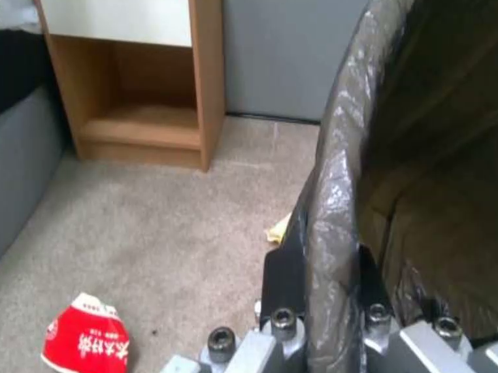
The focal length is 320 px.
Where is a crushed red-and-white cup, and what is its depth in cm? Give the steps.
Location: (86, 345)
Opposite edges: (49, 325), (128, 353)
Apparent span = sqrt((128 - 49)**2 + (353 - 325)**2) = 84 px
Real span ~ 14.9 cm
Distance from the camera = focal length * real span / apparent span = 320 * 14.9 / 84 = 56.8 cm
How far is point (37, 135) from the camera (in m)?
0.823
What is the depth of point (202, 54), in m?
0.842
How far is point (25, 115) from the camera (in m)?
0.772
